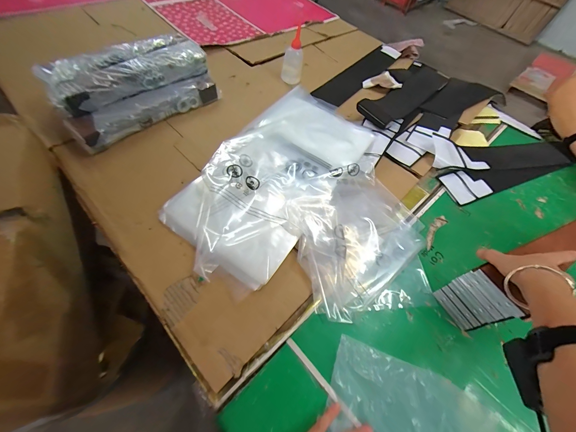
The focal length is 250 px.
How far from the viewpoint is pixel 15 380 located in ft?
1.04

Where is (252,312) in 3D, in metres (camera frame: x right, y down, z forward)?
(-0.063, 0.168, 0.439)

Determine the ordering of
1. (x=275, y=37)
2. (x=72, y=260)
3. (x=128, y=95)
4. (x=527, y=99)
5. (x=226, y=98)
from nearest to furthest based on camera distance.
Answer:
1. (x=72, y=260)
2. (x=128, y=95)
3. (x=226, y=98)
4. (x=275, y=37)
5. (x=527, y=99)

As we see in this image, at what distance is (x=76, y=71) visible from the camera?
564mm

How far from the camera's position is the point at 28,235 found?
391mm

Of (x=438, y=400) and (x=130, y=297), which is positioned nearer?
(x=438, y=400)

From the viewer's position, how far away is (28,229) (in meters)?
0.39

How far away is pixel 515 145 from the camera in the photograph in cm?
76.6

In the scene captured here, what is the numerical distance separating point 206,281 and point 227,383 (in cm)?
16.5

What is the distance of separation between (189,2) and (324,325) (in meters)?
1.19

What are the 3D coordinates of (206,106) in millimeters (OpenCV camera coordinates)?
(-225, -302, 692)

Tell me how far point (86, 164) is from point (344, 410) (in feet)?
2.21

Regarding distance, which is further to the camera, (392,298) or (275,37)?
(275,37)

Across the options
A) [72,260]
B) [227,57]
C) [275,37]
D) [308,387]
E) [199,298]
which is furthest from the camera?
[275,37]

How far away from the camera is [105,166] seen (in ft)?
1.79

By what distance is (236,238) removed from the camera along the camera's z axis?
19.17 inches

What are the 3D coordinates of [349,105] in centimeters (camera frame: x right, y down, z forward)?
(18.8, -33.7, 76.9)

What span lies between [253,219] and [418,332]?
379 millimetres

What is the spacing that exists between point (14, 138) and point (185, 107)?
1.119 feet

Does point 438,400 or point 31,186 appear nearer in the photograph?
point 438,400

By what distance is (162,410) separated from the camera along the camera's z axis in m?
0.82

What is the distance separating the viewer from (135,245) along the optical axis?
47.9 cm

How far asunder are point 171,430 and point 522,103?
8.769 feet
